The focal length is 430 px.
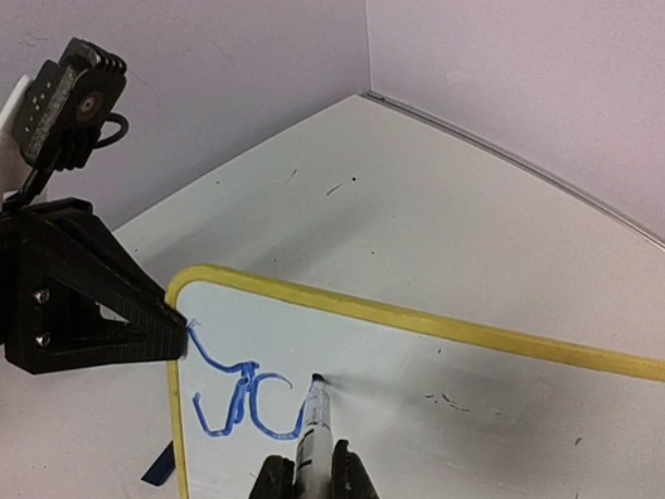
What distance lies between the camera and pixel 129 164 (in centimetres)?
48.7

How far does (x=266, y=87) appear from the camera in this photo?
0.569 m

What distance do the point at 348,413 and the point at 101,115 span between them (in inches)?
6.38

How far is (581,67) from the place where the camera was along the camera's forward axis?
1.343 ft

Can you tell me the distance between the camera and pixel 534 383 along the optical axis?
4.93 inches

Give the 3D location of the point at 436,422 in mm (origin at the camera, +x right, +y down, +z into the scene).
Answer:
(37, 60, 140)

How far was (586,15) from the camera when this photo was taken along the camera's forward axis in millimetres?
365

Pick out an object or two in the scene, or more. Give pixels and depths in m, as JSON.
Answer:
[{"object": "yellow-framed whiteboard", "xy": [457, 393], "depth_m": 0.135}, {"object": "slim dark-tipped marker", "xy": [314, 421], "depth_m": 0.115}]

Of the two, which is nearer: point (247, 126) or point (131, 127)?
point (131, 127)

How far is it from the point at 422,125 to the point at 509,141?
123 mm

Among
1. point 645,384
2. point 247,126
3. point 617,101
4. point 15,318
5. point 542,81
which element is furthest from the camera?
point 247,126

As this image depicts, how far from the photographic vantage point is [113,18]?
0.386 metres

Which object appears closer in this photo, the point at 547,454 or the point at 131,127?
the point at 547,454

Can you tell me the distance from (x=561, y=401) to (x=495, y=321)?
0.805 ft

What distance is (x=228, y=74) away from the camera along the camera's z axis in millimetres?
521

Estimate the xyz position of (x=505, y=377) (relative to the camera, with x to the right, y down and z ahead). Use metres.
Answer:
(0.056, 0.040, 0.128)

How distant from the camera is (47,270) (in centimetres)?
14.6

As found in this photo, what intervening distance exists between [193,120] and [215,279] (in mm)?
426
